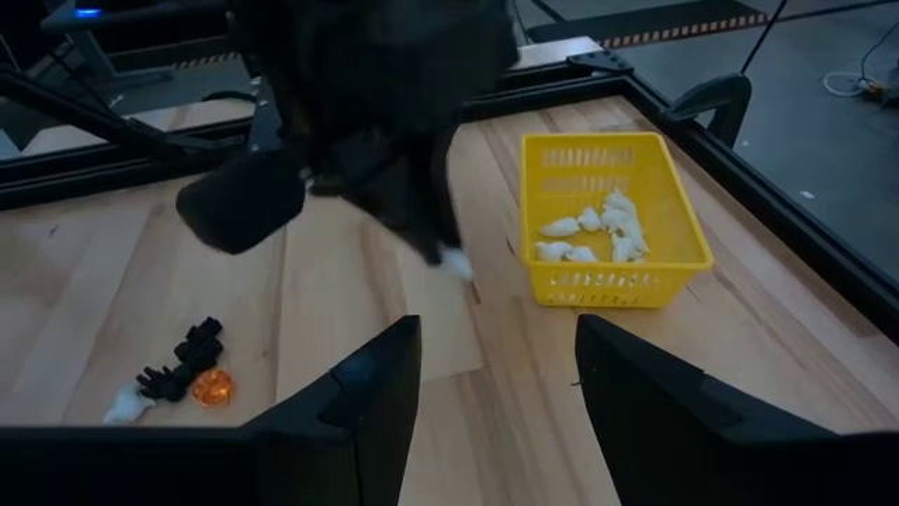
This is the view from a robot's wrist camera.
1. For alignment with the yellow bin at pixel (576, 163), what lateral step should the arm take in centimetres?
About 9.3 cm right, I think.
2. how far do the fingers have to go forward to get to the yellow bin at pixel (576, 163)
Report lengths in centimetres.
Roughly 29.4 cm ahead of the tips.
